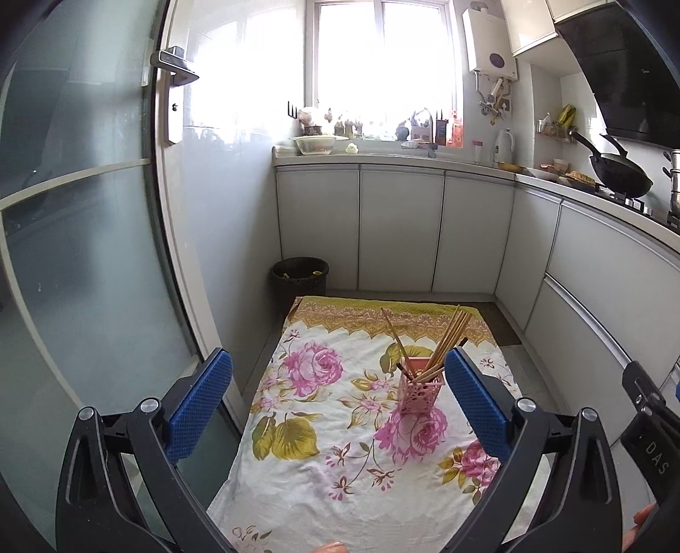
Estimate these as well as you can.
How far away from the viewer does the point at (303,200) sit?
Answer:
approx. 120.9 centimetres
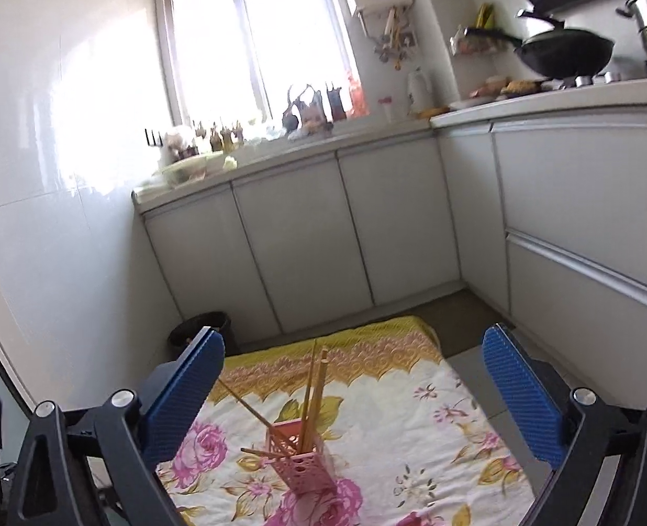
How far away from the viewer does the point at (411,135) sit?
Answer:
approx. 112.3 centimetres
